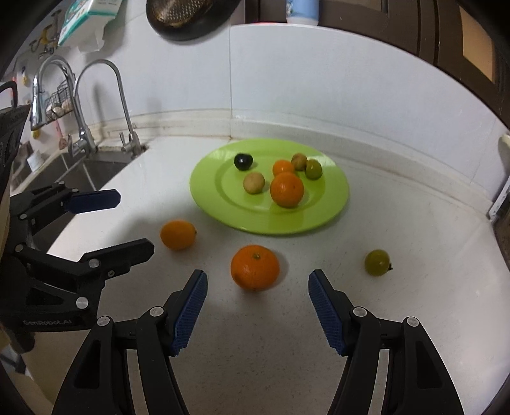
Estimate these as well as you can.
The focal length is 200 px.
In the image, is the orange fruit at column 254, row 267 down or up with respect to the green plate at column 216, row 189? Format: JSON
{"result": "down"}
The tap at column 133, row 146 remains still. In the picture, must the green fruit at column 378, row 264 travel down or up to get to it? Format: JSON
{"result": "up"}
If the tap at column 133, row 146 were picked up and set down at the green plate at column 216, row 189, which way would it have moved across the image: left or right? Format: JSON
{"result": "right"}
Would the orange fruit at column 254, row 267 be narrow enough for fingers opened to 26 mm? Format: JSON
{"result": false}
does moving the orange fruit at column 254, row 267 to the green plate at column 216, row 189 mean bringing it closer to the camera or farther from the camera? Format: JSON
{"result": "farther"}
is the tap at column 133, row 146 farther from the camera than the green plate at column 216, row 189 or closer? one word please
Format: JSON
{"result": "farther"}
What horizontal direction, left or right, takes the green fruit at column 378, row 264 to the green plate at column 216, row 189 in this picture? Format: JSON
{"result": "left"}
